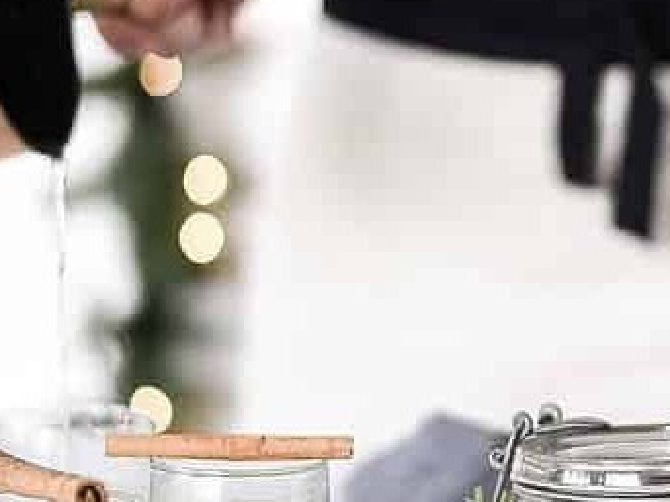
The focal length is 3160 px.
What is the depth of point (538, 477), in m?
1.159
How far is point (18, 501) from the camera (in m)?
1.127
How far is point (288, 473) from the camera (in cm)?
119.7
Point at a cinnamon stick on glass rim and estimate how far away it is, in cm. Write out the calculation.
Position in the image: (233, 446)
Endpoints: (108, 444), (352, 448)
Apparent span = √((352 − 108)² + (448 − 444)²) = 244 px
Real span ≈ 9.1 cm
Distance from the camera = focal length × real span / apparent span = 3160 × 9.1 / 244 = 117.9 cm
